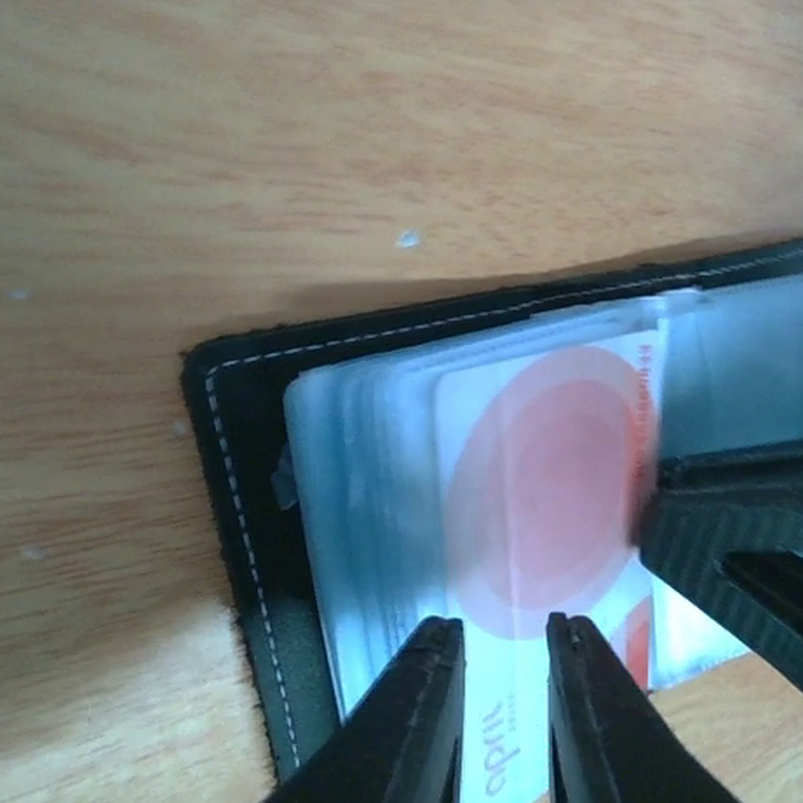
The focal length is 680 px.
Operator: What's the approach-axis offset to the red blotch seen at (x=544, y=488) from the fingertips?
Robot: I'd say 2.9 centimetres.
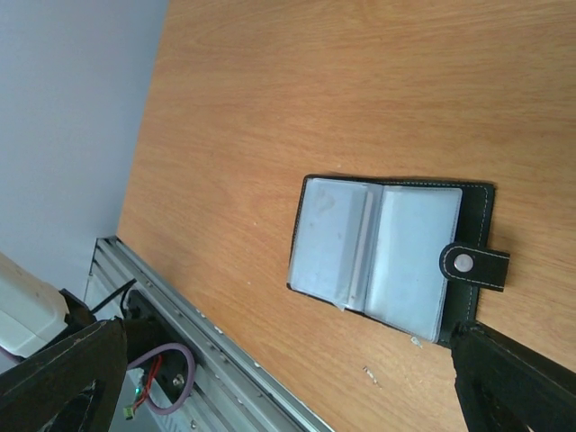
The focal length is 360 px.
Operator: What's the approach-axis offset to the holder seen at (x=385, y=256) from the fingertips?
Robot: I'd say 14.0 centimetres.
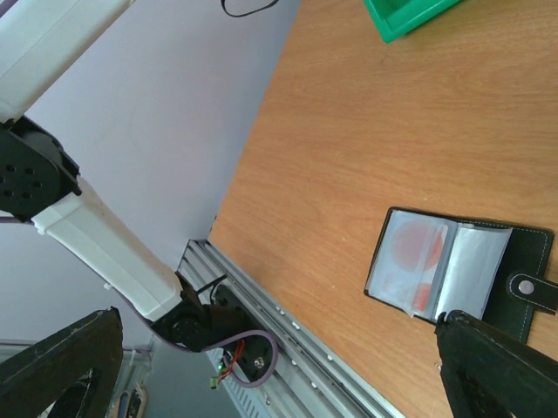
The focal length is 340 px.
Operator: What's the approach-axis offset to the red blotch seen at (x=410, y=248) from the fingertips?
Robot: I'd say 21.9 centimetres.
